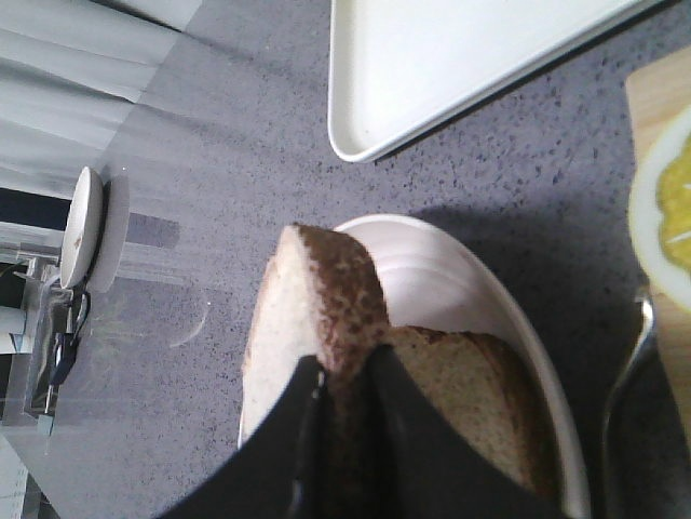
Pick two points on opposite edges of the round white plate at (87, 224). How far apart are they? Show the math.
True size ≈ 19.8 cm
Edge pixels: (70, 287), (95, 171)
Size in pixels = √((95 - 70)² + (287 - 171)²) = 119 px
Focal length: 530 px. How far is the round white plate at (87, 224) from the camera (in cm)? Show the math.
Distance = focal length · true size / size in pixels = 530 · 19.8 / 119 = 88.2 cm
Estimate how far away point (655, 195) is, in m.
0.14
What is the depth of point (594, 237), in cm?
16.6
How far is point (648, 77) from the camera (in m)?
0.15
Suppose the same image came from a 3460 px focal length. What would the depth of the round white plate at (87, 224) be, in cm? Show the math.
Distance = focal length · true size / size in pixels = 3460 · 19.8 / 119 = 575.7 cm
